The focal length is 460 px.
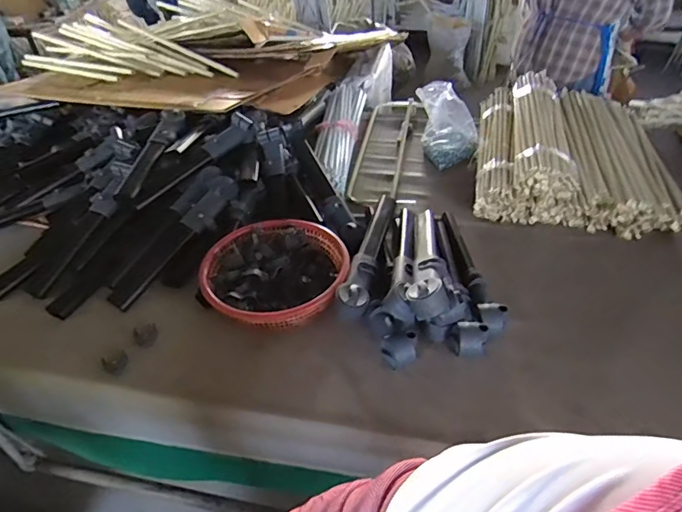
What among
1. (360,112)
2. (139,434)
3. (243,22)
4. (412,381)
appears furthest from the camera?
(243,22)

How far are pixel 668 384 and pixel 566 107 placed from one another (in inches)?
39.91

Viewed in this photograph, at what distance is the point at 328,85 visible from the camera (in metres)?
1.992

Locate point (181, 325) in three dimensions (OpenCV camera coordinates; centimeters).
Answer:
(-33.6, 14.6, 100.0)

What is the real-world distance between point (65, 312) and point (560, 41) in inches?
72.89

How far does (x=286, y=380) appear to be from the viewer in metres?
0.883

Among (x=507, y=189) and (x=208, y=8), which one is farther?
(x=208, y=8)

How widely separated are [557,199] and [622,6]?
104.0 centimetres

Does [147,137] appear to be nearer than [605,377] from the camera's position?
No

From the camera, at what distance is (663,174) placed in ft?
4.157

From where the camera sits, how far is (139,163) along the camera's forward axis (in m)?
1.222

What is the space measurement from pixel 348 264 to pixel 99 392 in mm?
543

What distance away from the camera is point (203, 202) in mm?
1125

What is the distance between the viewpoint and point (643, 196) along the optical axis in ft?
3.809

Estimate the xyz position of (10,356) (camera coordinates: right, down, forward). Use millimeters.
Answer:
(-653, 199, 955)

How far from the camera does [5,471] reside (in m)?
1.397

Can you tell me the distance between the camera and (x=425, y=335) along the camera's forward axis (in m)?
0.912

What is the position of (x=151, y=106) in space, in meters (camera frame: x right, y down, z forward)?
(-0.568, -0.450, 1.429)

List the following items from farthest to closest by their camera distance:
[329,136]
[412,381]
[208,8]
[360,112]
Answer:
[208,8] → [360,112] → [329,136] → [412,381]

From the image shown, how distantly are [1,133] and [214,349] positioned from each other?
1.252 metres

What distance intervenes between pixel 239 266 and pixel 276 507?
0.658m

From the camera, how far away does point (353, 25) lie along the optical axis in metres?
2.561

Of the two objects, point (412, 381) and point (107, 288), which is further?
point (107, 288)
